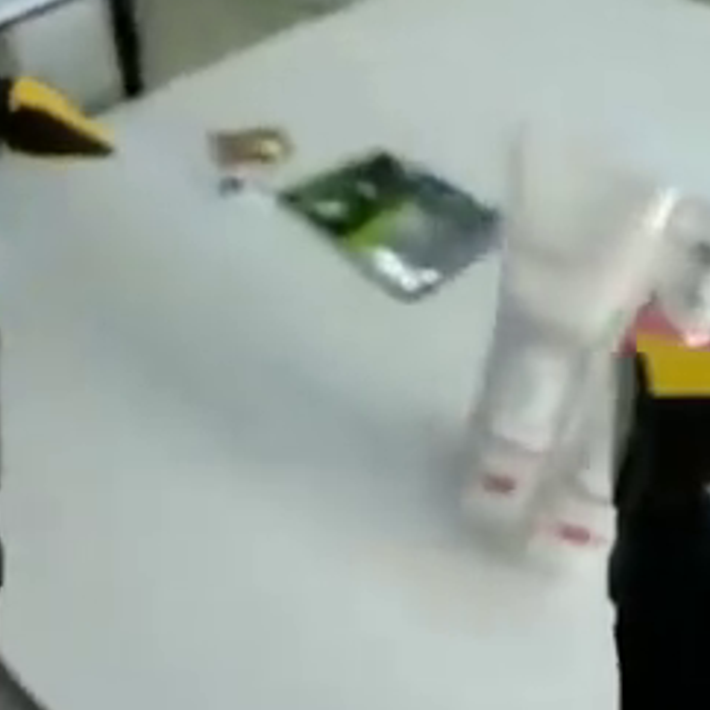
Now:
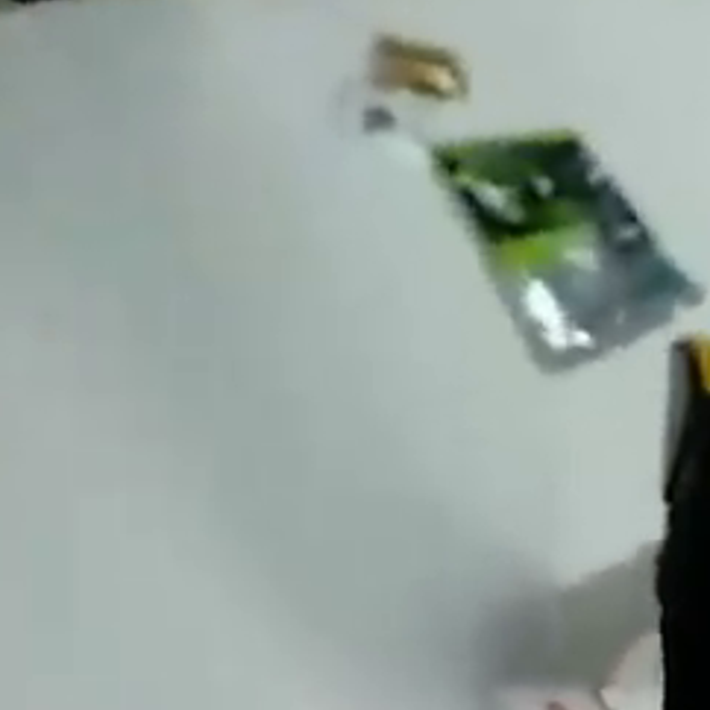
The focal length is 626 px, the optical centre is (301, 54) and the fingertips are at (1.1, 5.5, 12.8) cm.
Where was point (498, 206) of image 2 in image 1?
[337, 213]
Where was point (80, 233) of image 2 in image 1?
[35, 322]
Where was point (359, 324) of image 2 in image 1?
[256, 315]
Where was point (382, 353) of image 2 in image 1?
[279, 327]
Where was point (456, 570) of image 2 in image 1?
[368, 435]
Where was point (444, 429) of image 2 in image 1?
[340, 359]
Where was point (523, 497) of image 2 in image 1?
[407, 383]
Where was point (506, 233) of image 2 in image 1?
[348, 228]
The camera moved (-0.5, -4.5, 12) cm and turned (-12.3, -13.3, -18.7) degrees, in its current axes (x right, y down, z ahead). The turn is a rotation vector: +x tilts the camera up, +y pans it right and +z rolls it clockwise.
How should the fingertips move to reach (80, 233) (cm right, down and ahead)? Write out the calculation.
Same point in image 1: (35, 322)
Lens distortion: too large to triangulate
Depth by eye ≈ 28.0 cm
Right of the camera ≈ -10.7 cm
Down from the camera ≈ 8.6 cm
Offset = (right, down, depth) - fingertips = (-10.7, 8.6, 28.0) - (1.1, 5.5, 12.8) = (-11.8, 3.1, 15.2) cm
Would the fingertips close on that exact spot? no
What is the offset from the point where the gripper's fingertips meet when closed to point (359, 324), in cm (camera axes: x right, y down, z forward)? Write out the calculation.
Same point in image 1: (256, 315)
Lens distortion: large, but it has little effect on this depth
Without the rotation = (256, 315) rotated by (12.3, 13.3, 18.7) degrees = (343, 166)
Disparity in y = 166 - 324 = -158 px
Pixels from centre = 166 - 54 = 112 px
Depth = (focal length · move down - pixels from centre · move ahead) / disparity = (626 · (-4.5) - 112 · 12) / (-158) = (-2817 - 1344) / (-158) = -4161 / (-158) = 26.3 cm
Right of the camera ≈ 2.6 cm
Down from the camera ≈ 12.1 cm
Offset = (right, down, depth) - fingertips = (2.6, 12.1, 26.3) - (1.1, 5.5, 12.8) = (1.5, 6.6, 13.5) cm
Would the fingertips close on that exact spot? no
